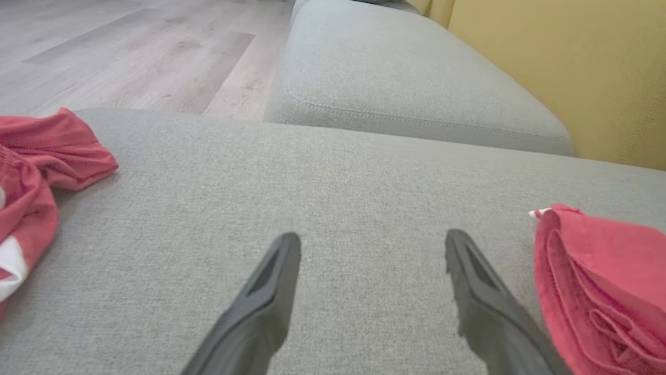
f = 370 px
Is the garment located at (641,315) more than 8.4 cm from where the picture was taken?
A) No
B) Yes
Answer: B
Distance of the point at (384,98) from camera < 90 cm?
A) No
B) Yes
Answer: B
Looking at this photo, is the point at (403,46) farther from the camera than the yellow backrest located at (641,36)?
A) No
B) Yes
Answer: B
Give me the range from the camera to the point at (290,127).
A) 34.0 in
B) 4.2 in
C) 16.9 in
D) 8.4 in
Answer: C
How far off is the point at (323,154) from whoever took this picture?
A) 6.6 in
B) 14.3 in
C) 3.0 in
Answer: B
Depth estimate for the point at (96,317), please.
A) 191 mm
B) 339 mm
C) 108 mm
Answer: A
